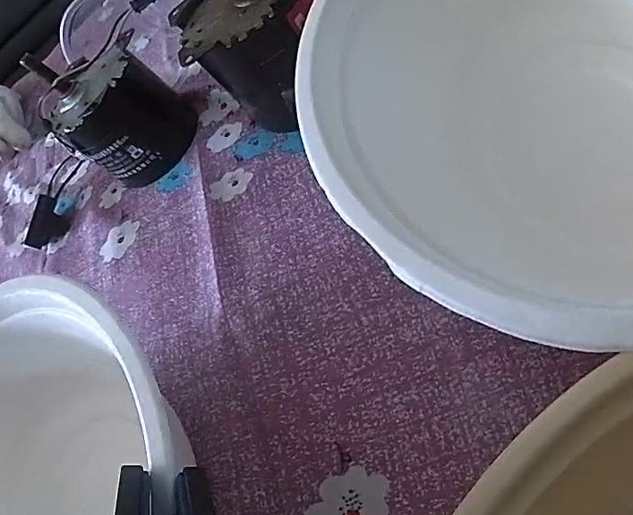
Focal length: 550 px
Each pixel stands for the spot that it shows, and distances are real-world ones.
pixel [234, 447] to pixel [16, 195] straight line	0.304 m
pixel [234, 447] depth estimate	0.169 m
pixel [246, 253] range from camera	0.211 m
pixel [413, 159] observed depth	0.141 m
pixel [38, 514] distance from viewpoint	0.170 m
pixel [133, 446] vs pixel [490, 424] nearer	Pixel [490, 424]
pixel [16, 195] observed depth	0.371 m
